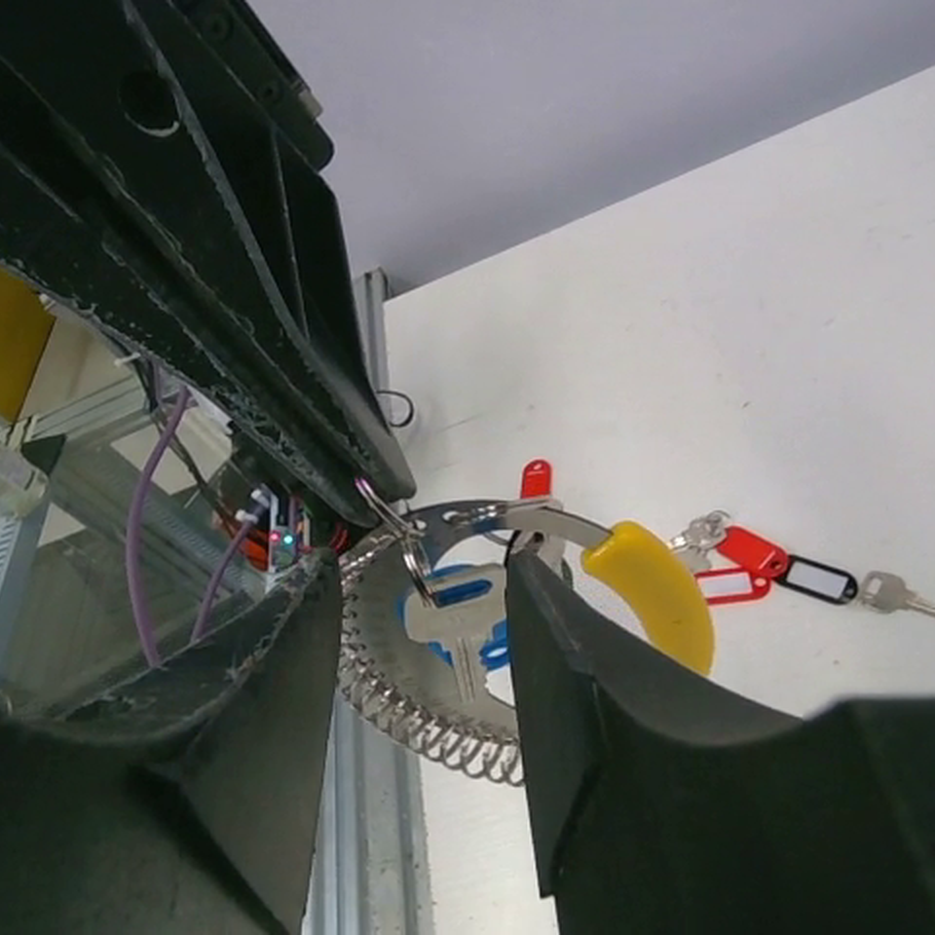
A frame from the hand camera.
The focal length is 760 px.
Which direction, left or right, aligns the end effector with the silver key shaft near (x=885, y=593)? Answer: right
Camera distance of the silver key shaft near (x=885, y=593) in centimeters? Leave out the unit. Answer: 42.1
